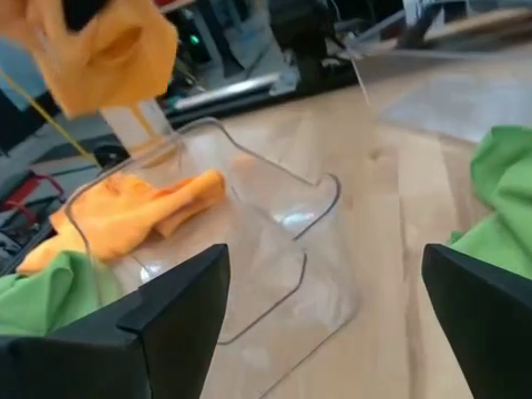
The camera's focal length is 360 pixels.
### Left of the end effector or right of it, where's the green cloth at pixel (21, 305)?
left

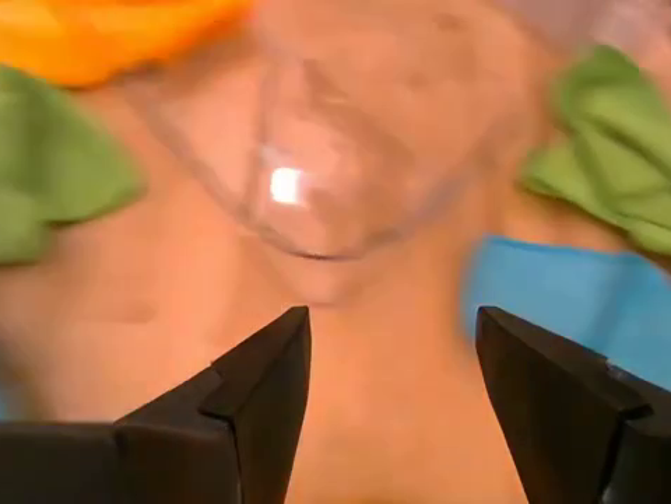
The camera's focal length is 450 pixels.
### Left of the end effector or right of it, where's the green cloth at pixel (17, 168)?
left

